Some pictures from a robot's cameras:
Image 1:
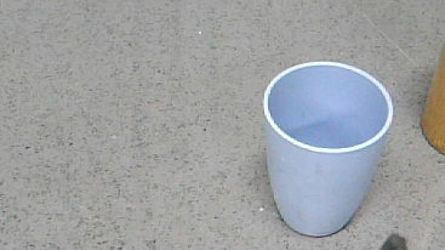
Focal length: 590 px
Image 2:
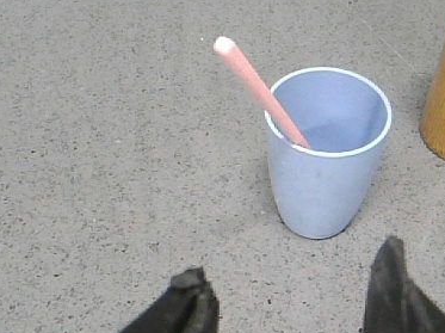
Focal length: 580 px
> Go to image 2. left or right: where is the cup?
right
